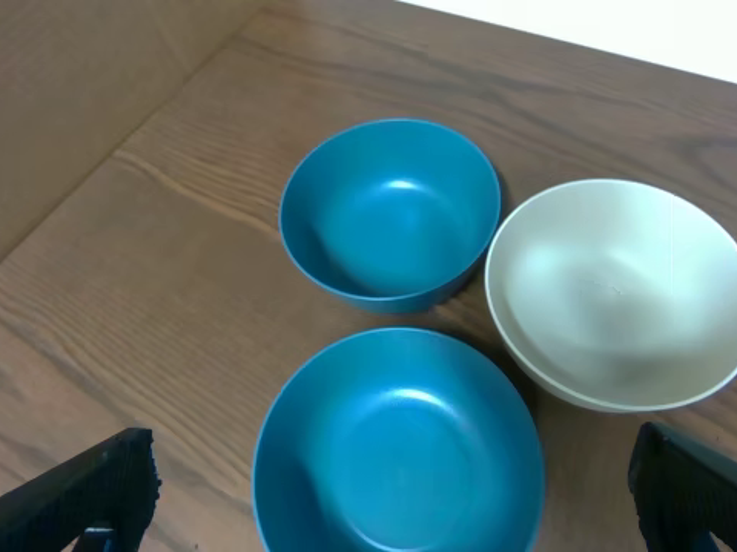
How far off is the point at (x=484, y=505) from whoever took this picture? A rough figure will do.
32cm
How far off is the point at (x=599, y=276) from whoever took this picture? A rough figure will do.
39cm
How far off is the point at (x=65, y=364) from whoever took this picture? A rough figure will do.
42cm
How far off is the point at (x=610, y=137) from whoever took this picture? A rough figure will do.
46cm
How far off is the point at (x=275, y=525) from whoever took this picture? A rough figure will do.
29cm
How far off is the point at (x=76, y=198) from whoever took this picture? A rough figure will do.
52cm
